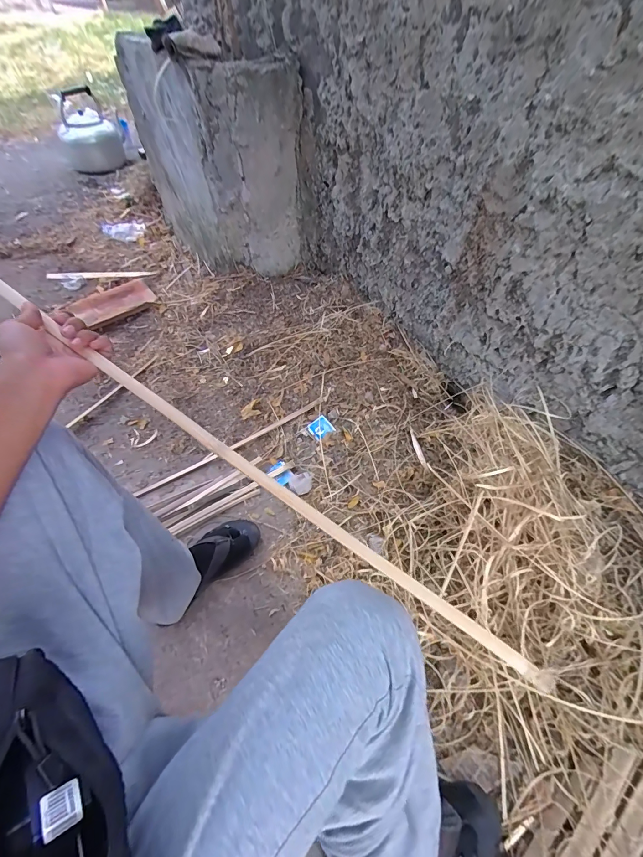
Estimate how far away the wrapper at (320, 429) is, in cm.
98.8
